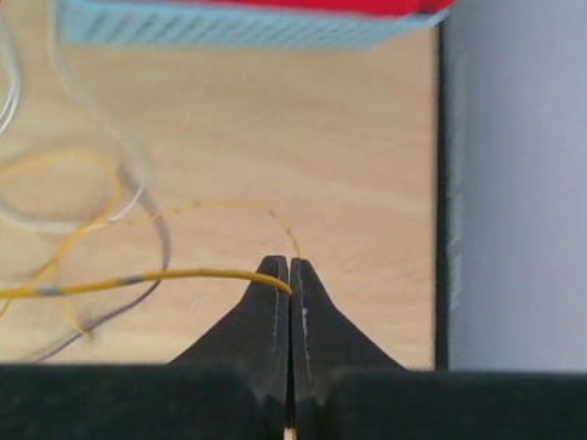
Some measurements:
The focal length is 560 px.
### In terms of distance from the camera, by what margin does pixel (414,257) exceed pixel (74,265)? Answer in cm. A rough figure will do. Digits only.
15

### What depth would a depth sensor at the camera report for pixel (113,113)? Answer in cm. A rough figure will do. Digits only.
38

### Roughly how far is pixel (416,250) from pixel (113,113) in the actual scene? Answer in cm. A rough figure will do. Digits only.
29

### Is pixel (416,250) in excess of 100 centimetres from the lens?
no

